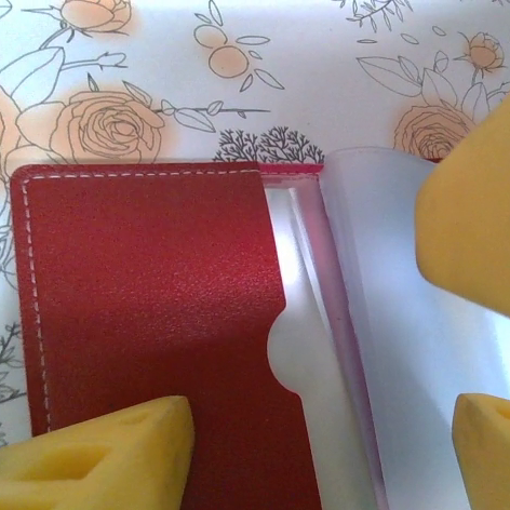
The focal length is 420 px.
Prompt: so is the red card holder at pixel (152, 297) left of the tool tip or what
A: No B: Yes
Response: B

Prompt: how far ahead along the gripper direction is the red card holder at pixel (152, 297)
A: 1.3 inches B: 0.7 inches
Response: B

